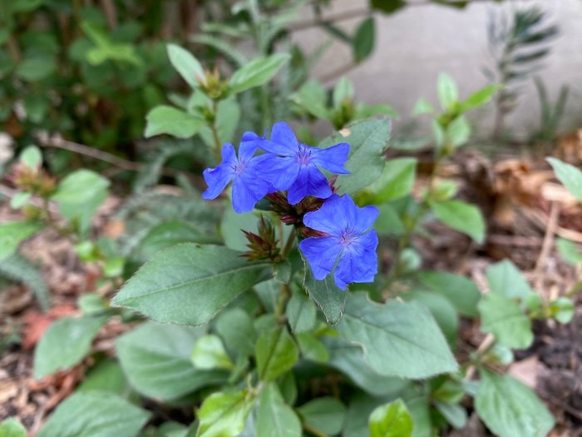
Need to know how long the five-petaled blue flower at (299, 164) is before moving on. Roughly is fine. Tell me briefly.
Roughly 1 inch at its longest.
What distance is the leaf with serrated edge at (189, 283) from the camera at? Roughly is fine. Tell me briefly.
Estimated at 7 inches.
Of the dry stick at (101, 155) and the flower cluster, which is a longer way from the camera? Tell me briefly.
The dry stick is more distant.
